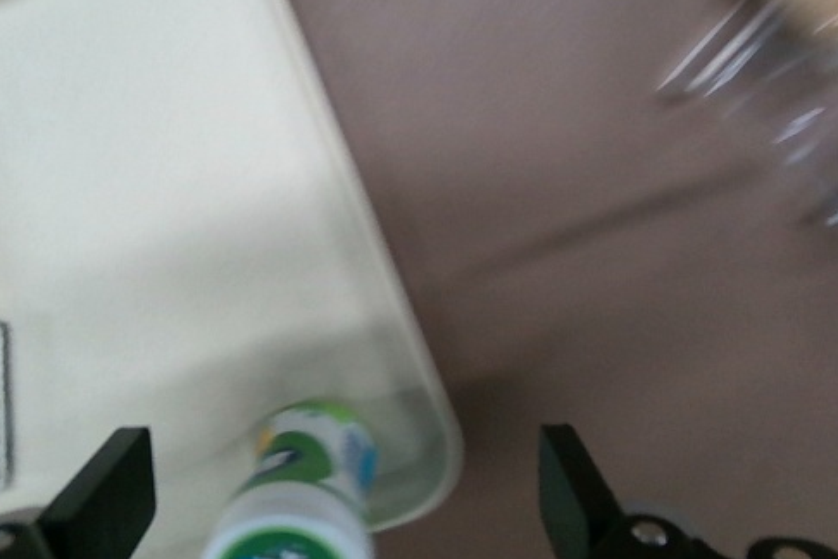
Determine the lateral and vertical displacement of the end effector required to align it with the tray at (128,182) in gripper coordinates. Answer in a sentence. Aligning the claw with the tray at (128,182) in the gripper frame takes 9.9cm left and 4.7cm up.
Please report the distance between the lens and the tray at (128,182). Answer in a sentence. The estimated depth of the tray at (128,182) from the camera is 27.1cm.
